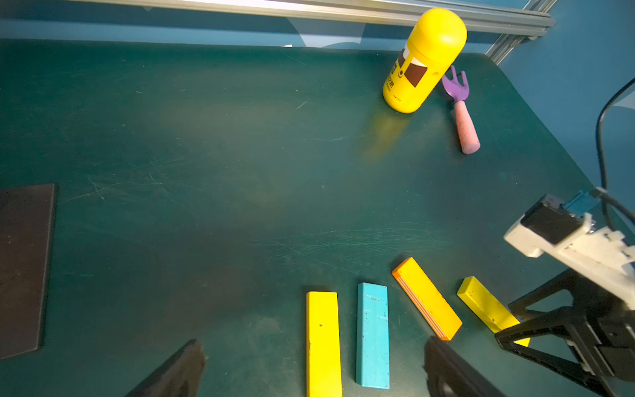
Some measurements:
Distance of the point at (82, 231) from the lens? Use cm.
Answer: 20.5 cm
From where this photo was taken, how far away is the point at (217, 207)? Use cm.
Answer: 24.1 cm
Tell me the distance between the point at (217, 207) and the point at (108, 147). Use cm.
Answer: 13.1 cm
